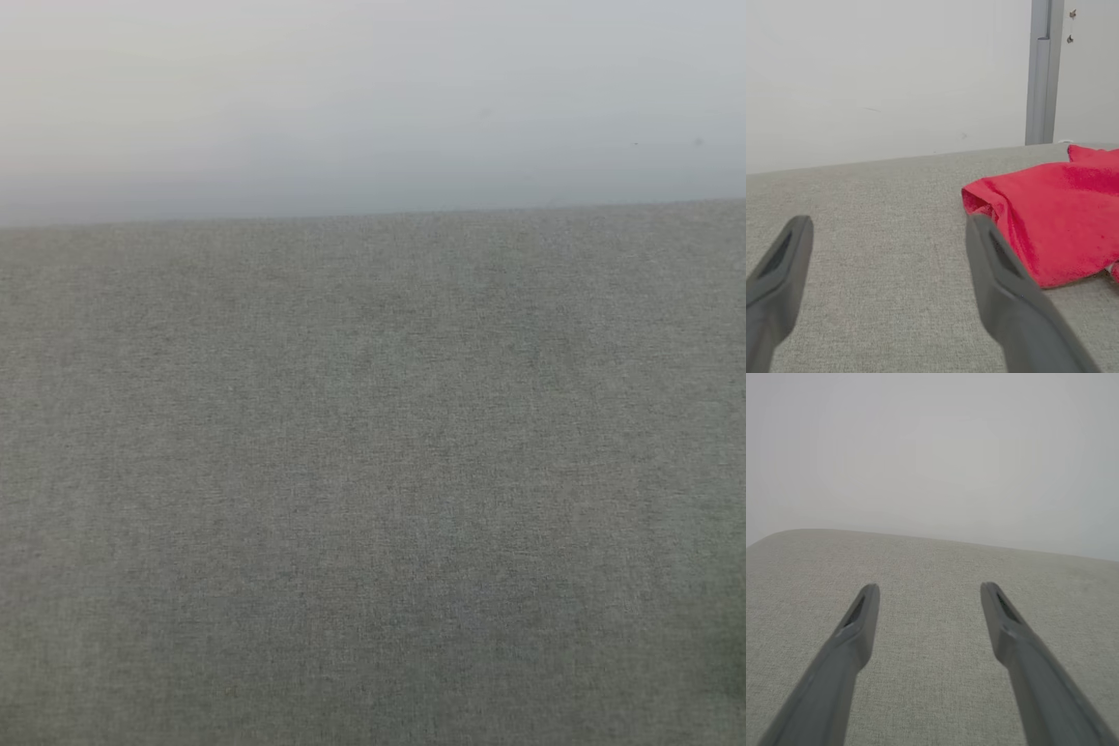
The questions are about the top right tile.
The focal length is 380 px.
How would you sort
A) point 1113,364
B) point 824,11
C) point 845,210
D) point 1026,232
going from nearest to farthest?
point 1113,364 → point 1026,232 → point 845,210 → point 824,11

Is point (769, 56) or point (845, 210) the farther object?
point (769, 56)

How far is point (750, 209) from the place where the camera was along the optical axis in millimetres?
365

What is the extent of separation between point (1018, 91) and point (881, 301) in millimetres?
466

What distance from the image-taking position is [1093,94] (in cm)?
72.1

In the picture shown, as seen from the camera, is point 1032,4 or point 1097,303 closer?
point 1097,303

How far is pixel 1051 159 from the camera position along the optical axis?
0.45m

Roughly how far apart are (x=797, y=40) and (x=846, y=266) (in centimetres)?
40.1

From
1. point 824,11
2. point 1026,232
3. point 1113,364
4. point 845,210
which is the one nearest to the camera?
point 1113,364

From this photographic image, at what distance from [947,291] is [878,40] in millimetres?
421

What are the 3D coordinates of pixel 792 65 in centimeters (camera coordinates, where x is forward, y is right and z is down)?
(55.3, -21.7, -18.9)

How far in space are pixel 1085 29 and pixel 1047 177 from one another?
44.9 centimetres

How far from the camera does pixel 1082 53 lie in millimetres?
682

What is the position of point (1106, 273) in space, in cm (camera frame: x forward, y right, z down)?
(28.4, 11.9, 6.1)

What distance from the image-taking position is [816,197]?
37.9cm

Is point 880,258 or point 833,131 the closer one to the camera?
point 880,258

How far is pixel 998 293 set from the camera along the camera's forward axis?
8.9 cm

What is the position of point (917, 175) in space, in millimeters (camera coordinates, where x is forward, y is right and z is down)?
(418, -17, -12)

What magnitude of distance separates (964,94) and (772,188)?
34.9cm

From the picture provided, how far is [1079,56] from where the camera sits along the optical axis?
68.4 centimetres

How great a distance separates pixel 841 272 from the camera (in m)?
0.28

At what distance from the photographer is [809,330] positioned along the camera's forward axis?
0.24m

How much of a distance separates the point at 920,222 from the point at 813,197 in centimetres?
12.4
